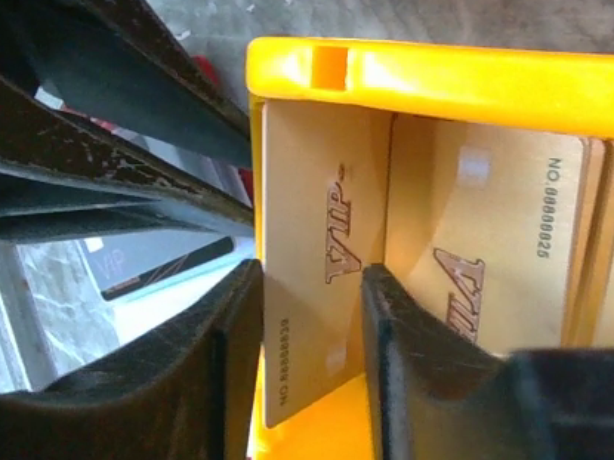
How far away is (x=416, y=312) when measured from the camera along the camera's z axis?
105mm

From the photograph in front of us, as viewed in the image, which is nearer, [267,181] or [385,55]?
[385,55]

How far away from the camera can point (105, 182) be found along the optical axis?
0.14m

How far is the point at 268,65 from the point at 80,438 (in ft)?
0.22

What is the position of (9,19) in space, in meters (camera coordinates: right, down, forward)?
(-0.074, -0.052, 0.145)

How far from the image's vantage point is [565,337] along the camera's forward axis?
0.14 metres

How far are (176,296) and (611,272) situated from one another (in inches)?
6.26

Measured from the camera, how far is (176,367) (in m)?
0.08

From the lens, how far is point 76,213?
169 mm

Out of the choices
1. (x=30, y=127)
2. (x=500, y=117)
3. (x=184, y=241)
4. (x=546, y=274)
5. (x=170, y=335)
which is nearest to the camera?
(x=500, y=117)

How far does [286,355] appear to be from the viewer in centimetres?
15.6

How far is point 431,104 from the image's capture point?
0.08m

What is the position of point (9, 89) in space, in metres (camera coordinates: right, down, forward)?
(-0.058, -0.027, 0.114)

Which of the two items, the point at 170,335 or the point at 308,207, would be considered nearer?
the point at 170,335

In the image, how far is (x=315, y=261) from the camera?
0.499 feet

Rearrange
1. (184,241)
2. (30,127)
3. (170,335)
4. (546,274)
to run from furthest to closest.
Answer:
(184,241) → (546,274) → (30,127) → (170,335)

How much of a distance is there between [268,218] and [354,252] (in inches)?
1.39

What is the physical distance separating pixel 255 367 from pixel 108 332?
6.58 inches

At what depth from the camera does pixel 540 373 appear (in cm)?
3.4

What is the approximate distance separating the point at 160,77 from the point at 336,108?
0.05 metres

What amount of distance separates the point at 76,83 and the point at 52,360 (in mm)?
201

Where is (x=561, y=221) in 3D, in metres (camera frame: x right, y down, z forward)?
(0.061, -0.002, 0.136)

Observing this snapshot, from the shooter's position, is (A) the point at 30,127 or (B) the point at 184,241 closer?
(A) the point at 30,127
